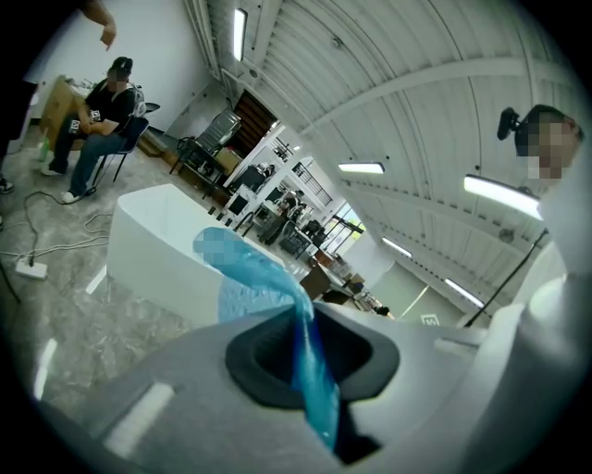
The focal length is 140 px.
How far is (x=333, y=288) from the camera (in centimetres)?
200.0

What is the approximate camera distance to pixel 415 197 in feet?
6.904

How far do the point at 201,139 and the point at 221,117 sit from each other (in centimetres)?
73.8

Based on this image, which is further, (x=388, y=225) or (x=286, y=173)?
(x=388, y=225)

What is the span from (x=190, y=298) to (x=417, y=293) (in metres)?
6.340

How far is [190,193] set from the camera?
92.30 inches

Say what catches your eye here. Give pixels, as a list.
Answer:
- ribbed white ceiling (388, 92)

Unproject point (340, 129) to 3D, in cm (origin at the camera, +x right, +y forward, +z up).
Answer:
(71.6, 221.7, 198.8)

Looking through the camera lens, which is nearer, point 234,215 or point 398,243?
point 234,215

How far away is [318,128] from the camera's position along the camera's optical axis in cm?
262.7

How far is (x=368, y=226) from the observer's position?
5031mm

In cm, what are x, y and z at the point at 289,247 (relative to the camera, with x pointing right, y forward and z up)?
(-43.8, 443.0, -42.4)

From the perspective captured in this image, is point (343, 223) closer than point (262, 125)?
No

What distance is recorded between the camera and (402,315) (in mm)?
4104

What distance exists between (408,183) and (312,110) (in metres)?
2.313

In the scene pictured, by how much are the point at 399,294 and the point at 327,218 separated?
4.301 m

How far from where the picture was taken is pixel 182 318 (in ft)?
2.448

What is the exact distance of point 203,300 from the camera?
0.781 metres
